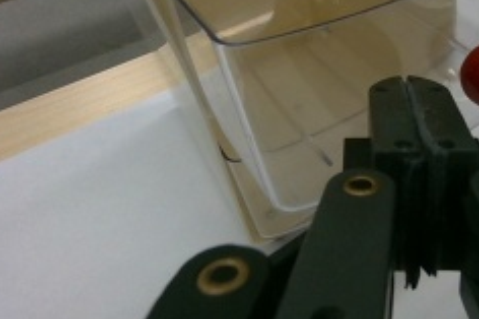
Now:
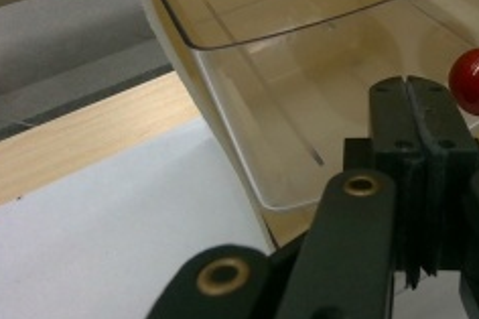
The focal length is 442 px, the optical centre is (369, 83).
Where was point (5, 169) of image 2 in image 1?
out of view
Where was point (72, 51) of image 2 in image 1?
[34, 61]
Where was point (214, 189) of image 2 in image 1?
[178, 151]
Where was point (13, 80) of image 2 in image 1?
out of view
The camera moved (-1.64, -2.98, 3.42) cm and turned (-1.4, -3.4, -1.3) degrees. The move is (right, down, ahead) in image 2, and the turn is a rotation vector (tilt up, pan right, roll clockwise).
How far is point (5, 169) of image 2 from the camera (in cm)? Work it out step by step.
In image 1: out of view, so can't triangulate
Estimated depth ≈ 31.4 cm
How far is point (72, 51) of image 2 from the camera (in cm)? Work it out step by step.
In image 1: (34, 61)
Lens distortion: small
With the camera's turn undone = (34, 61) rotated by (1.4, 3.4, 1.3) degrees = (74, 44)
Disparity in y = 44 - 51 = -7 px, too small to triangulate
Estimated depth ≈ 164.0 cm
